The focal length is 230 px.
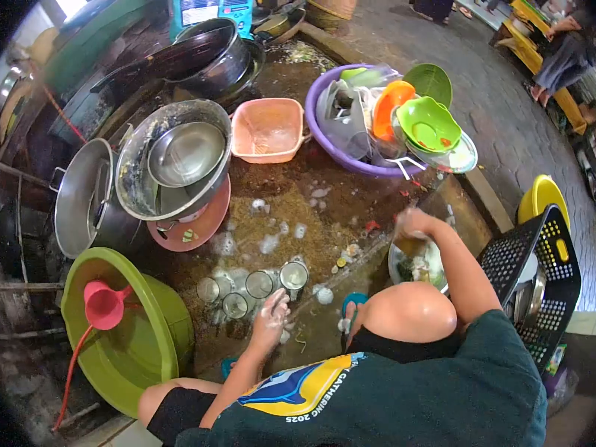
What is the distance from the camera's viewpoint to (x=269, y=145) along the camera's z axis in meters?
0.747

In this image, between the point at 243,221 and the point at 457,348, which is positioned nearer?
the point at 457,348

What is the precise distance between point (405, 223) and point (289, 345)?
47.0 centimetres

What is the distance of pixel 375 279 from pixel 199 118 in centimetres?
73.0

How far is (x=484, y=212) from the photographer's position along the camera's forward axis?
638 mm

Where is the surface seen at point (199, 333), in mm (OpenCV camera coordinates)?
(-338, 369, 657)

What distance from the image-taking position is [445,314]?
245 mm

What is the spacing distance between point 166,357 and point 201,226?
55.1cm

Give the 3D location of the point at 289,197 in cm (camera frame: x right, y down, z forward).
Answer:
(-2.7, -8.4, 72.9)

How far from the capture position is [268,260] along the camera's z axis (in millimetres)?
694

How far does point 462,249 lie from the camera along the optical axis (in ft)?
1.065

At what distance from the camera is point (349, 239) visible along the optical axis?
2.268 ft

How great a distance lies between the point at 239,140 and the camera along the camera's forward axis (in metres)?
0.681

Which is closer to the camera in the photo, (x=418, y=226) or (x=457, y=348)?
(x=457, y=348)

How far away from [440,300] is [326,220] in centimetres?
47.1

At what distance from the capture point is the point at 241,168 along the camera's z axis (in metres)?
0.746

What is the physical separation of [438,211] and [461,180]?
165 mm

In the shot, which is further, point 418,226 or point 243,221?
point 243,221

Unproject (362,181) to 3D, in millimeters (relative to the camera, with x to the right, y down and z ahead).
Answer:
(209, -139, 721)

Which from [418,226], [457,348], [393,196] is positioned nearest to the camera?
[457,348]

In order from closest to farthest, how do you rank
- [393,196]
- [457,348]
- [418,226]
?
[457,348] → [418,226] → [393,196]

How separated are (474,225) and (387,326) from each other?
65.6 centimetres

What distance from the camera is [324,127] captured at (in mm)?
585
